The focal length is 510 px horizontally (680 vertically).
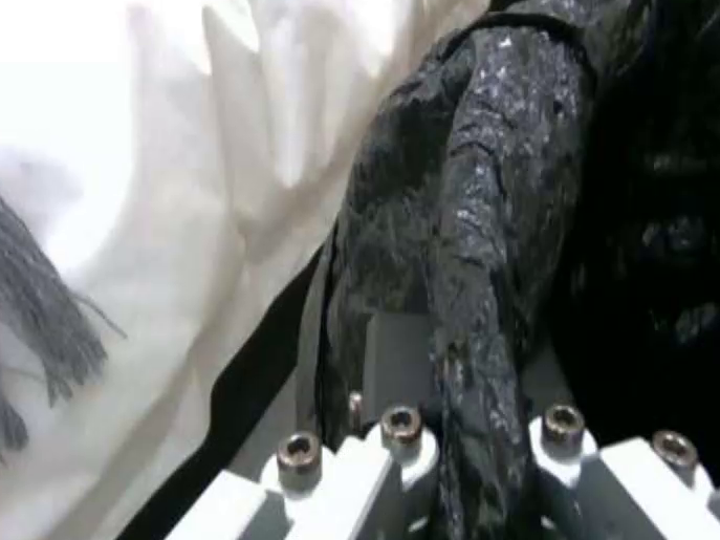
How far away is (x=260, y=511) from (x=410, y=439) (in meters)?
0.028

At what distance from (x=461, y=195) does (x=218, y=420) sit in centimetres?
33.3

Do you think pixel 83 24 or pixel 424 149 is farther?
pixel 83 24

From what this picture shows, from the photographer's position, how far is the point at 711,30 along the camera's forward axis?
143mm

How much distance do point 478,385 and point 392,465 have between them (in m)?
0.020

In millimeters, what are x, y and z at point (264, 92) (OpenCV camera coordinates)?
(-62, -87, 346)

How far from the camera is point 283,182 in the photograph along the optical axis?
0.372 m

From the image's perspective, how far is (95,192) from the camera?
0.258 m

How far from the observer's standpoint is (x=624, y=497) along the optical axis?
73 mm

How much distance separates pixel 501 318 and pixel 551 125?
0.039 m

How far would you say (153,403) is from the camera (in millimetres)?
295

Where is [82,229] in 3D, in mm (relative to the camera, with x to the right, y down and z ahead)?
(-132, -14, 253)

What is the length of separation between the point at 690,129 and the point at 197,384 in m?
0.292

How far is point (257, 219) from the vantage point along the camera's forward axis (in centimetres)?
36.1

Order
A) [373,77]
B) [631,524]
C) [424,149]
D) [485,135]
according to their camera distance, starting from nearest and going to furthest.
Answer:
[631,524] → [485,135] → [424,149] → [373,77]

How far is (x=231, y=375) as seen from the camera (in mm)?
392

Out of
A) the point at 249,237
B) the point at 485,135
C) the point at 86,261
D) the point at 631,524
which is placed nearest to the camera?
the point at 631,524

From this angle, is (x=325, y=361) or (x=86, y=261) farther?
(x=86, y=261)

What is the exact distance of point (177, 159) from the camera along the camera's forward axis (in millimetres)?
295

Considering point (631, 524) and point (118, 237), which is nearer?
point (631, 524)

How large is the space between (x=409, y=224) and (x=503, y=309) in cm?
4.2

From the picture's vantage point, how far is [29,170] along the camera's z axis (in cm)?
23.7

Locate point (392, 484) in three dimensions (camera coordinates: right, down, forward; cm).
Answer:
(0.6, 2.8, 8.6)
